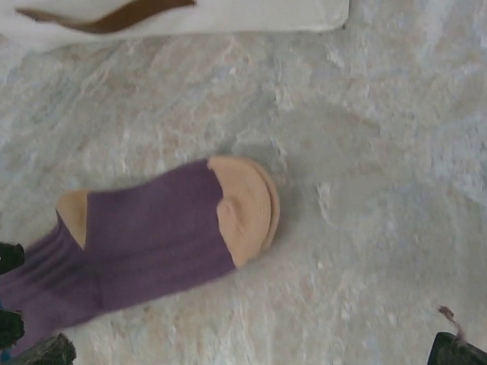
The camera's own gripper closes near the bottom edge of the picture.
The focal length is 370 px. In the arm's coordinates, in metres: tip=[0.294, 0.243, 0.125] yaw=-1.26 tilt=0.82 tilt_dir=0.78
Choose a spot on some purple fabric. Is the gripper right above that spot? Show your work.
Purple fabric: pixel (156, 245)
Where the gripper would land: (346, 335)
Error right in the picture ≈ -0.119 m
Error up in the picture ≈ 0.056 m
Picture right, in the arm's axes = (cos(yaw), sin(yaw)) = (cos(-1.26), sin(-1.26)) = (0.306, -0.952)
Picture up, in the arm's axes = (-sin(yaw), cos(yaw)) = (0.952, 0.306)
Move = error right × picture right + error up × picture up = -0.119 × (0.306, -0.952) + 0.056 × (0.952, 0.306) = (0.017, 0.130) m
Target = tip + move = (0.294, 0.243) + (0.017, 0.130) = (0.311, 0.373) m
Distance to move = √(0.017² + 0.130²) = 0.131 m
Lined up (within 0.02 m)? 0.131 ≥ 0.02, so no
